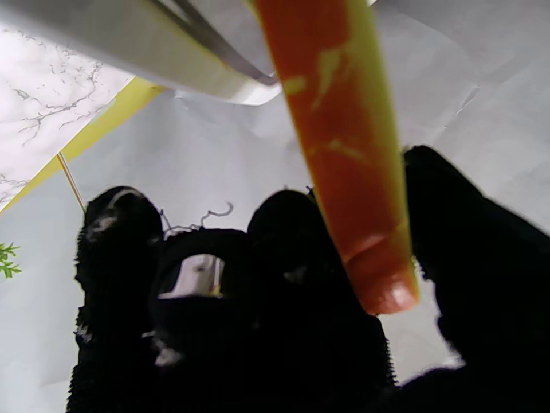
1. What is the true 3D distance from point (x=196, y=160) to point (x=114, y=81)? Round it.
roughly 31 centimetres
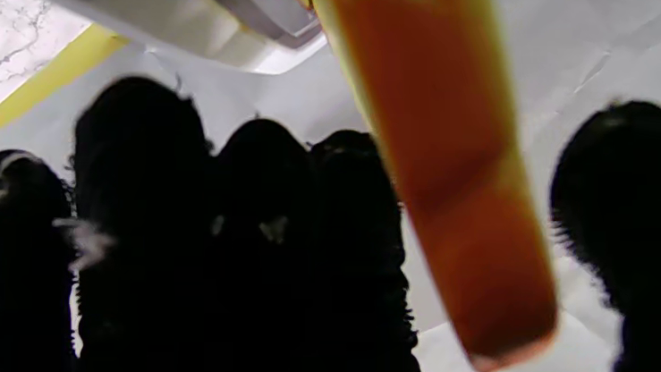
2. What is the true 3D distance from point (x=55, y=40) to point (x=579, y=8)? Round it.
roughly 62 centimetres
